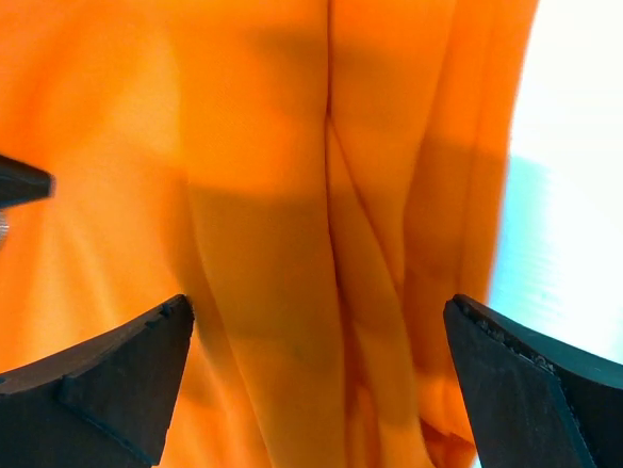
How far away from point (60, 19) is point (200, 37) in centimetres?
6.6

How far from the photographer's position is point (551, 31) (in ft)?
0.465

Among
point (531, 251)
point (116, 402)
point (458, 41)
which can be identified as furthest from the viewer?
point (531, 251)

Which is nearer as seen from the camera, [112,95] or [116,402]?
[116,402]

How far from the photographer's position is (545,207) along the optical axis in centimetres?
15.5

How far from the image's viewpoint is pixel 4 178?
161 mm

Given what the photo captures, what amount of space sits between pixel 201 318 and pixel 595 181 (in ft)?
0.498

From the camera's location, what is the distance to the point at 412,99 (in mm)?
134

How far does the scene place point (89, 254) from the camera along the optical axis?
0.168 m

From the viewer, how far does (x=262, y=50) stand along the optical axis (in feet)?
0.425

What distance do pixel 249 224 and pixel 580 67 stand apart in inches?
4.95

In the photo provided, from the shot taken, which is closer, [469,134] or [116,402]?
[116,402]

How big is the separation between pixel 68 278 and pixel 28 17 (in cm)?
10.1

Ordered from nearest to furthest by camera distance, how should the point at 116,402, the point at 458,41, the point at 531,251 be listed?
1. the point at 116,402
2. the point at 458,41
3. the point at 531,251

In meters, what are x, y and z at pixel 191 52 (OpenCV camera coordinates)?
(-0.039, -0.058, 0.136)

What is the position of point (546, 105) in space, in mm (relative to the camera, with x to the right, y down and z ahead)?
(85, -46, 148)

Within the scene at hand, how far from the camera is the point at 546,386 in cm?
8.1

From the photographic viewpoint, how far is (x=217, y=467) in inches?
6.38

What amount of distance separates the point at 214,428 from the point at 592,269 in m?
0.156

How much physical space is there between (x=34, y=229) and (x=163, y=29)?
0.325ft

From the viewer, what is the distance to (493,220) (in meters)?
0.144

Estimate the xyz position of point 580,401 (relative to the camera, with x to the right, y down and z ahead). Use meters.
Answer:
(0.046, 0.029, 0.070)
